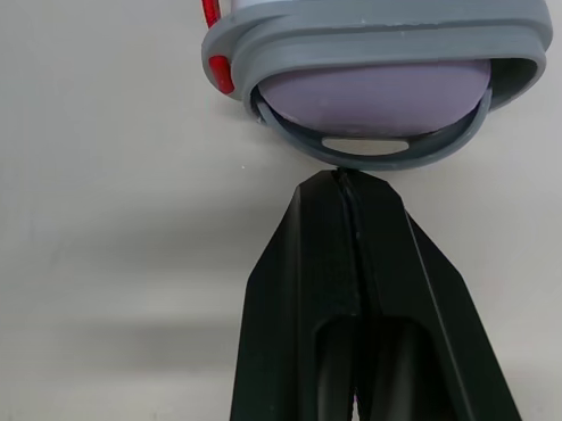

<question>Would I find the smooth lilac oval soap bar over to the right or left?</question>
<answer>right</answer>
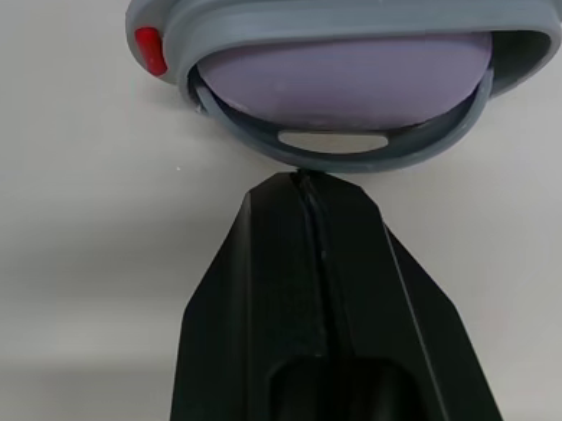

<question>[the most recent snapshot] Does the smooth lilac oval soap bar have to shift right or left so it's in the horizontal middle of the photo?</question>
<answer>left</answer>
